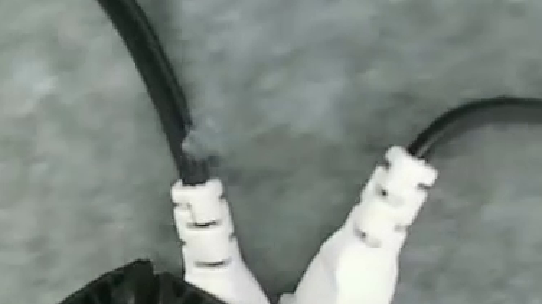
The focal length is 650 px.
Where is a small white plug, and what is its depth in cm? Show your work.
Location: (215, 268)
Edge pixels: (185, 273), (240, 251)
Span in pixels = sqrt((240 - 185)**2 + (273 - 251)**2) = 59 px
Real span ~ 1.0 cm
Depth = focal length * real span / span in pixels = 650 * 1.0 / 59 = 11.0 cm
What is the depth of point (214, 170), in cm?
11.2
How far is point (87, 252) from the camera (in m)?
0.122
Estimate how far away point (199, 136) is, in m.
0.109
